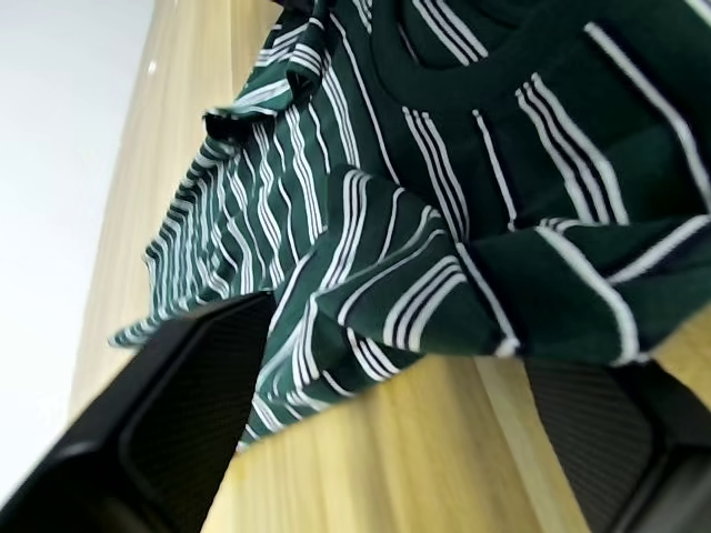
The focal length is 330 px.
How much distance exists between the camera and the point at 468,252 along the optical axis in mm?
89

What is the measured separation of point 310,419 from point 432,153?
0.124 m

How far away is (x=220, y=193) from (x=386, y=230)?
20.6cm

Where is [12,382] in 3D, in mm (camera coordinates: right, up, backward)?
(-516, -142, -484)

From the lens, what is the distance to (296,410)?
0.506ft

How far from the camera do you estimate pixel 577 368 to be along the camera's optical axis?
7.1 cm

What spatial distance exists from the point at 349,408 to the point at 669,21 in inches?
6.01

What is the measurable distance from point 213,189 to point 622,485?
31.3cm

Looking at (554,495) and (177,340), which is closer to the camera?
(177,340)

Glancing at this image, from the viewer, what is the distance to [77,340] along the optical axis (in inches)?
20.25

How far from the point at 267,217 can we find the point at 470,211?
141 millimetres

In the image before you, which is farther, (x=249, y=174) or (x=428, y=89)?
(x=249, y=174)

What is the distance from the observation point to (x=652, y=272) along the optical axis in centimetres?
6.6

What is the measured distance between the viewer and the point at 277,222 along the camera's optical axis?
20.2cm

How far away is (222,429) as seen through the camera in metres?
0.071

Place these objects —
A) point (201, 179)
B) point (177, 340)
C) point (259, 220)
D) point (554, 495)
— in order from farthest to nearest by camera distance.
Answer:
1. point (201, 179)
2. point (259, 220)
3. point (554, 495)
4. point (177, 340)

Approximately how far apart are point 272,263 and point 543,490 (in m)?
0.160

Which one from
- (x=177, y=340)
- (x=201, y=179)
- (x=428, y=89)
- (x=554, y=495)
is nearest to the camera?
(x=177, y=340)

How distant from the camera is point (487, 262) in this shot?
0.085 m

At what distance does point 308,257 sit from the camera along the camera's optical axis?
15.7 cm

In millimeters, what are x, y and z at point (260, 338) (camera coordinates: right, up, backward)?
(-27, -14, -87)

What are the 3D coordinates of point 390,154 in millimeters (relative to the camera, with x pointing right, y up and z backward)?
(11, 54, -140)
